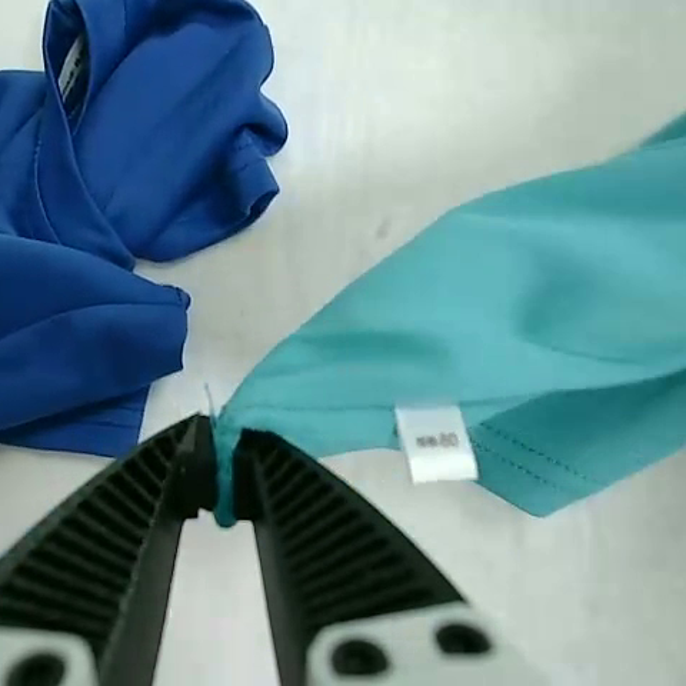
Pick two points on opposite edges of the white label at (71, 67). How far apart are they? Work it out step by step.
Actual size ≈ 1.9 cm
Edge pixels: (60, 91), (85, 40)
Apparent size = √((85 − 60)² + (91 − 40)²) = 57 px
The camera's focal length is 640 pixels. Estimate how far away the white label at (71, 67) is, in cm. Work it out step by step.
Distance from the camera = focal length × actual size / apparent size = 640 × 1.9 / 57 = 21.3 cm
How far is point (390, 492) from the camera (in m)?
0.208
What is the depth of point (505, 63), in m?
0.223
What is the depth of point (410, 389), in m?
0.145
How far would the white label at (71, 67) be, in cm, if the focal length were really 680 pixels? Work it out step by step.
Distance from the camera = focal length × actual size / apparent size = 680 × 1.9 / 57 = 22.7 cm
